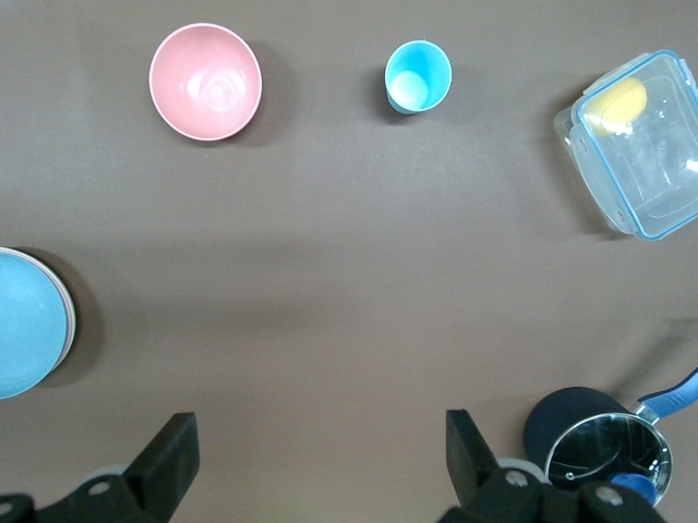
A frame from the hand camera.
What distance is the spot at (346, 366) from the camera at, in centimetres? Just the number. 62.0
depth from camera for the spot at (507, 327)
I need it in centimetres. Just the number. 61.4
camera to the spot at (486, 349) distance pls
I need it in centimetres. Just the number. 61.9
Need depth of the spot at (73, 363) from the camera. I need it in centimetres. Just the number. 61.5
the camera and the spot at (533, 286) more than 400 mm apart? Yes.
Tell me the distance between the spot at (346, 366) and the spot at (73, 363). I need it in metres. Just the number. 0.401
